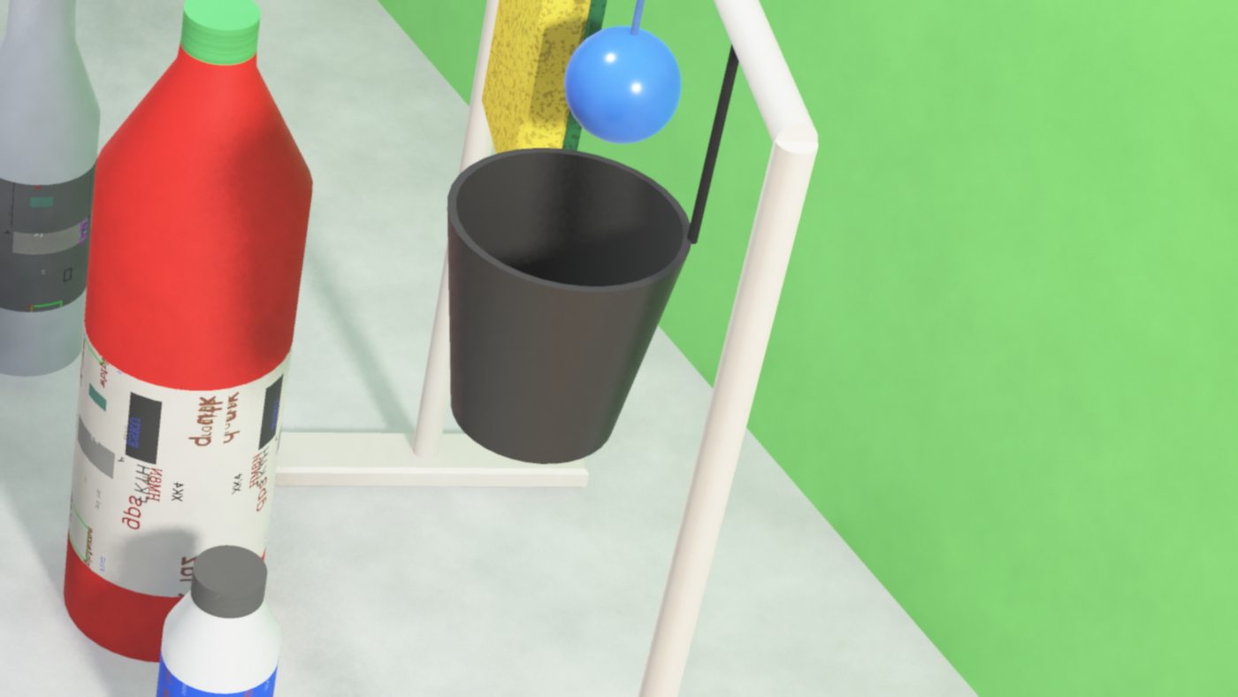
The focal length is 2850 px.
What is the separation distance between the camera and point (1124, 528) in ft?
4.021

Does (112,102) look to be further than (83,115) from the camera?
Yes

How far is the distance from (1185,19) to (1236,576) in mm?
229

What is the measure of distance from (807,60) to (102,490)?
39.7 cm

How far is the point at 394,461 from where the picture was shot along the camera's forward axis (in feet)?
4.545

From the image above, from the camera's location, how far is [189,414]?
1.181m

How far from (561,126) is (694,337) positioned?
412mm

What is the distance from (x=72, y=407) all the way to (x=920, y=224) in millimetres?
423

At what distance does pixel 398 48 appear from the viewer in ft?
5.615

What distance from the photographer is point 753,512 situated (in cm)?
142.1

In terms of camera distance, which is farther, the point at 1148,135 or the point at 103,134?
the point at 103,134

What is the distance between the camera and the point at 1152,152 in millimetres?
1165

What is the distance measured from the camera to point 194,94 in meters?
1.119

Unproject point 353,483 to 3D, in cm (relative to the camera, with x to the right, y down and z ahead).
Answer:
(-12.9, 6.5, 138.0)

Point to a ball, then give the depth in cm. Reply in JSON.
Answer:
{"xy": [622, 85], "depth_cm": 102.1}

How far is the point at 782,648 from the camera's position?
1.344 m

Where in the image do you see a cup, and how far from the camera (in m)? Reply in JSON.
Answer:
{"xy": [547, 336], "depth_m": 0.934}

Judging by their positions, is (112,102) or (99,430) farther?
(112,102)

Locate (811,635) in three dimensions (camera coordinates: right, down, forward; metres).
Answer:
(0.091, 0.136, 1.355)
